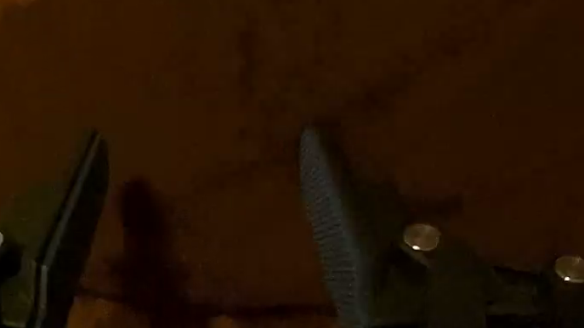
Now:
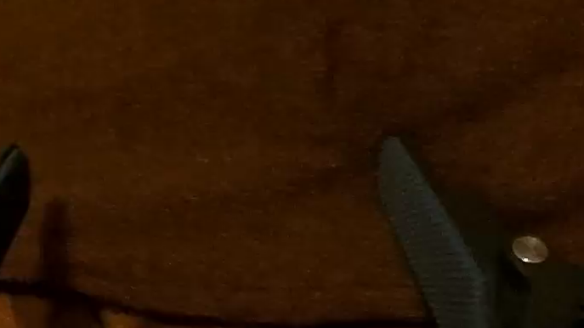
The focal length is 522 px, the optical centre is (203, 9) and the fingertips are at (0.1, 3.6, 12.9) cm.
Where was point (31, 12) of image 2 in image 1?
[24, 40]
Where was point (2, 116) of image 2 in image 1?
[8, 135]
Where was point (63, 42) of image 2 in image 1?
[47, 65]
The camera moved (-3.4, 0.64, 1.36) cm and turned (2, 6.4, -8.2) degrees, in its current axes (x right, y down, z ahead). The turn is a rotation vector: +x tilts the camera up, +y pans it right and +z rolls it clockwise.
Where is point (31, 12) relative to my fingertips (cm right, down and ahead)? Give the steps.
In image 1: (24, 40)
Lens distortion: small
Without the rotation = (24, 40) rotated by (-2, -6.4, 8.2) degrees = (-48, 29)
Disparity in x = -48 - 31 = -79 px
Pixels from centre = -48 - 203 = -251 px
Depth = (focal length * move right - pixels from centre * move ahead) / disparity = (522 * (-3.4) - (-251) * 1.36) / (-79) = (-1774.8 - (-341.36)) / (-79) = -1433.44 / (-79) = 18.1 cm
Right of the camera ~ -6.2 cm
Down from the camera ~ 0.1 cm
From the fingertips = (right, down, depth) - fingertips = (-6.2, 0.1, 18.1) - (0.1, 3.6, 12.9) = (-6.3, -3.5, 5.2) cm
Between the fingers? no
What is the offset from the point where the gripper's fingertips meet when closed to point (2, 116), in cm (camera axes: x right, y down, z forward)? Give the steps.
In image 1: (8, 135)
Lens distortion: large, but it has little effect on this depth
Without the rotation = (8, 135) rotated by (-2, -6.4, 8.2) degrees = (-82, 126)
Disparity in x = -82 - 2 = -84 px
Pixels from centre = -82 - 203 = -285 px
Depth = (focal length * move right - pixels from centre * move ahead) / disparity = (522 * (-3.4) - (-285) * 1.36) / (-84) = (-1774.8 - (-387.6)) / (-84) = -1387.2 / (-84) = 16.5 cm
Right of the camera ~ -6.8 cm
Down from the camera ~ 3.6 cm
From the fingertips = (right, down, depth) - fingertips = (-6.8, 3.6, 16.5) - (0.1, 3.6, 12.9) = (-6.9, 0.0, 3.6) cm
Between the fingers? no
